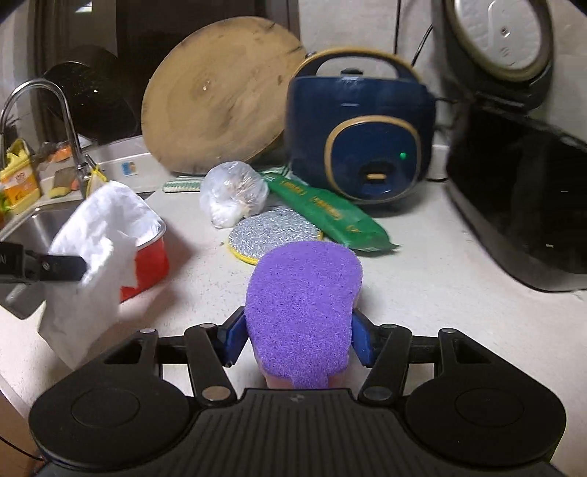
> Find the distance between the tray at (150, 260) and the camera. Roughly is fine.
About 25 centimeters.
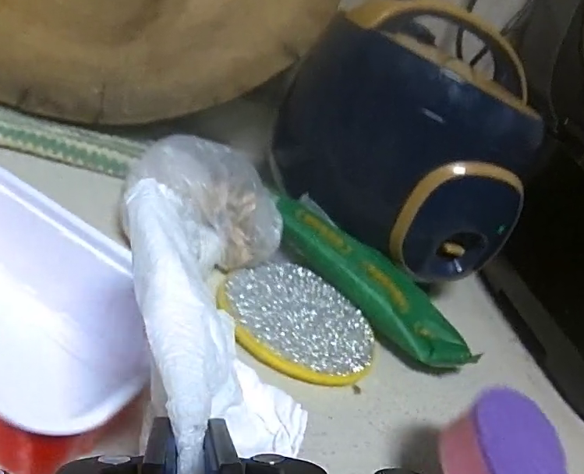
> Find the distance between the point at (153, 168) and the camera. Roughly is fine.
About 36 centimeters.
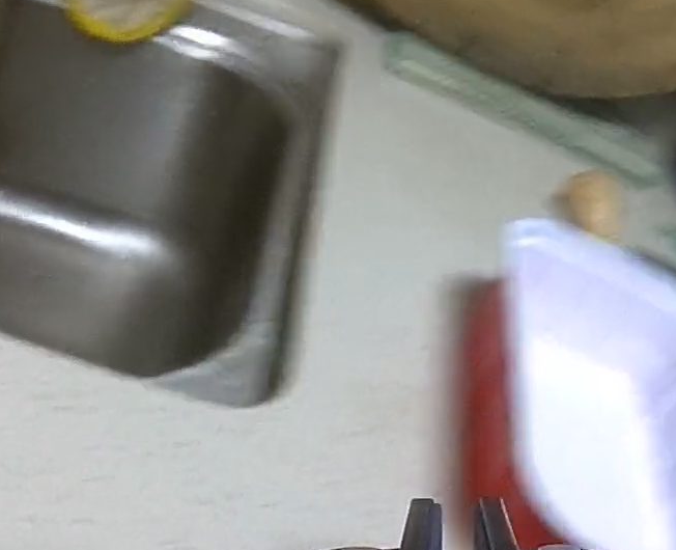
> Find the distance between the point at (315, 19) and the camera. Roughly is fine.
About 59 centimeters.
